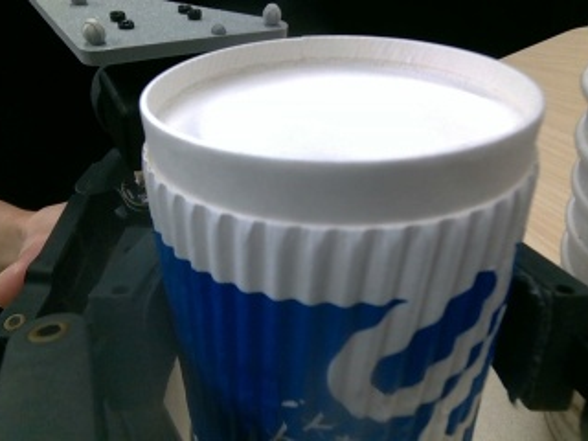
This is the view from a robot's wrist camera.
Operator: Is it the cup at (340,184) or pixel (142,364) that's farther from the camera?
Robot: Pixel (142,364)
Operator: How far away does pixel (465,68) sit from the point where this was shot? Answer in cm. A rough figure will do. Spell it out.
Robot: Eight centimetres
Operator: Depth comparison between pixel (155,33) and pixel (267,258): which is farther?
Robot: Pixel (155,33)
